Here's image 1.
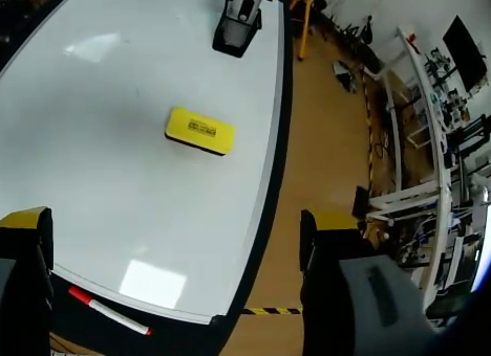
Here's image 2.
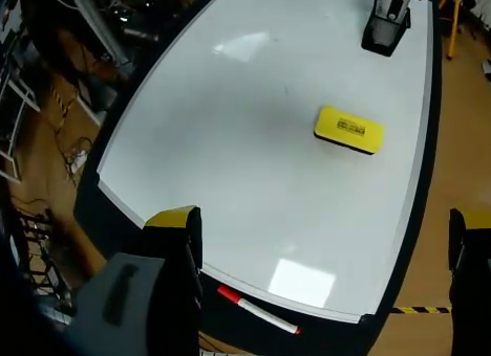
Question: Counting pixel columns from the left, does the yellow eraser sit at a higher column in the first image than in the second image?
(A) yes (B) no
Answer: B

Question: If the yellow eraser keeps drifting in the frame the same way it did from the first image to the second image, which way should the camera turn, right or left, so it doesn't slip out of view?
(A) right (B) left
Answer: A

